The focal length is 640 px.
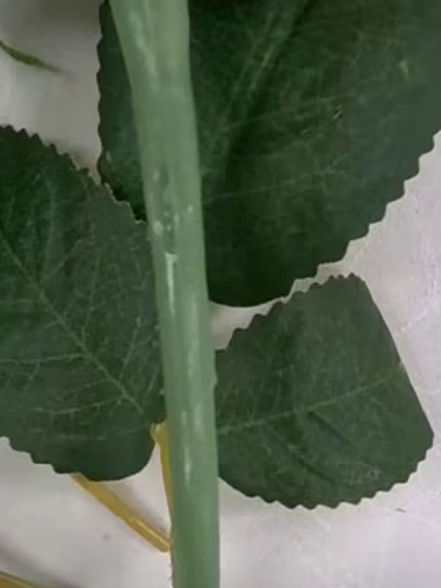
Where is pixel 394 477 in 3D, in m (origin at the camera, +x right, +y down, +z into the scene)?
(0.027, 0.029, 0.100)

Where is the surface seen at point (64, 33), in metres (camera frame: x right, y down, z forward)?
(-0.021, -0.034, 0.087)

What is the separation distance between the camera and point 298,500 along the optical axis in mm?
100

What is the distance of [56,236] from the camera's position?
3.24 inches

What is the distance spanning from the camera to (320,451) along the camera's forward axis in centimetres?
9.7

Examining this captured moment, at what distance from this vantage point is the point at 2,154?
0.082 m

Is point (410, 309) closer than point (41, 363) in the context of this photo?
No

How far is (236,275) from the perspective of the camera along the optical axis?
0.300 ft

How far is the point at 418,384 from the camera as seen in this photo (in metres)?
0.108

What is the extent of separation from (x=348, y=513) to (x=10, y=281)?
0.070m

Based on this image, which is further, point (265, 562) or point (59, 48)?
point (265, 562)

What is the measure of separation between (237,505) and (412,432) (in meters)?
0.031

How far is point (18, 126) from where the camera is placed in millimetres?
88

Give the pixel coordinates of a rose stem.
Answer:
(183, 374)

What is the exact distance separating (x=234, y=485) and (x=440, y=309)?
4.3cm

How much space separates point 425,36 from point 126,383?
0.059 metres

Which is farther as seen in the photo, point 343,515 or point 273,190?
point 343,515

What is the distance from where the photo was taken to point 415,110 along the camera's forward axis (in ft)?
0.290
